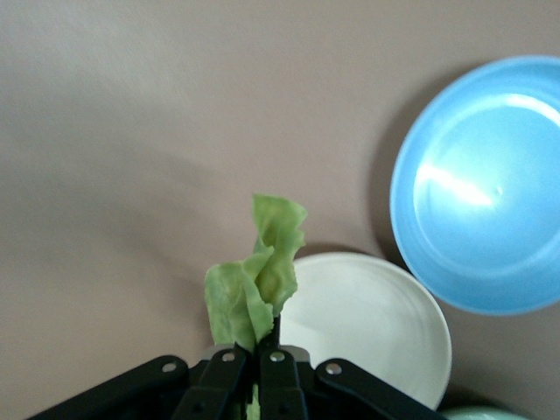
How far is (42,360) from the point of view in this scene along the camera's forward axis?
28.9 cm

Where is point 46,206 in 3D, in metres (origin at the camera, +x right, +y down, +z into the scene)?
(-0.186, -0.005, 0.264)

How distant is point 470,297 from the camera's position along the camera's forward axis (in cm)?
27.8

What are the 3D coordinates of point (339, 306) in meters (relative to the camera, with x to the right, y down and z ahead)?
(0.048, 0.078, 0.284)

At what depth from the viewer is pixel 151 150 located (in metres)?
0.260

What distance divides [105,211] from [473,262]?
30.4 centimetres

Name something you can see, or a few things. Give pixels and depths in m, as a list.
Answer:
- wrinkly green lettuce leaf [258, 270]: 0.140 m

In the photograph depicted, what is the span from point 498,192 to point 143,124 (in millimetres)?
286

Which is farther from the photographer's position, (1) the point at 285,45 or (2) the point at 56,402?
(2) the point at 56,402

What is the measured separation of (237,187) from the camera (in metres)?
0.269

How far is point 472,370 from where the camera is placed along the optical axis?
313mm

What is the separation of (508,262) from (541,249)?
0.029 m

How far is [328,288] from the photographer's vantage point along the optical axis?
279mm

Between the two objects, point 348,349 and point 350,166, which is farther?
point 348,349

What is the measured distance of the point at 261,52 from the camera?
251 mm

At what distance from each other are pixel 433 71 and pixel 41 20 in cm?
29.0

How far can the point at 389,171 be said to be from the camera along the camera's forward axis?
273 millimetres
